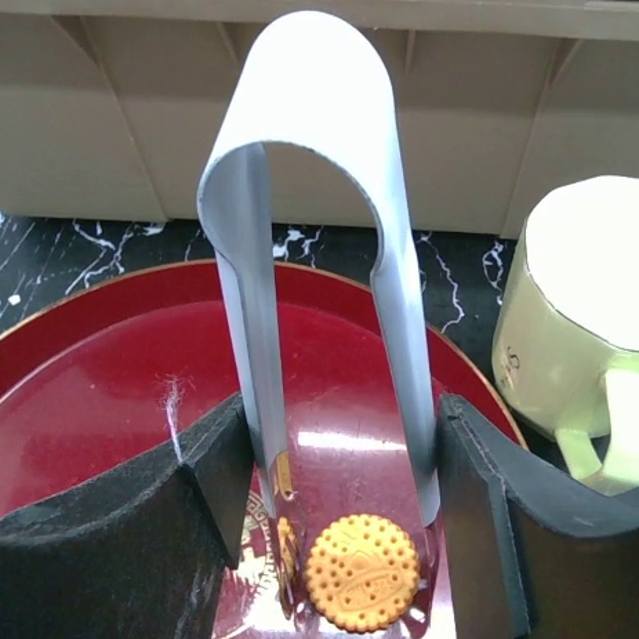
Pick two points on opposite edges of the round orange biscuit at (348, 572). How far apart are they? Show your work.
Physical size ≈ 4.9 cm
Endpoints: (304, 572), (420, 572)
Size in pixels = 420 − 304 = 116 px
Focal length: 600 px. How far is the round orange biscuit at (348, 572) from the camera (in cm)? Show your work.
Distance from the camera = focal length × physical size ÷ size in pixels = 600 × 4.9 ÷ 116 = 25.3 cm
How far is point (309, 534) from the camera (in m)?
0.271
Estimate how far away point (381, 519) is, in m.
0.267
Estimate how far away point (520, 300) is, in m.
0.233
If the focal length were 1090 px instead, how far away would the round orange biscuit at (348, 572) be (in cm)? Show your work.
Distance from the camera = focal length × physical size ÷ size in pixels = 1090 × 4.9 ÷ 116 = 46.0 cm
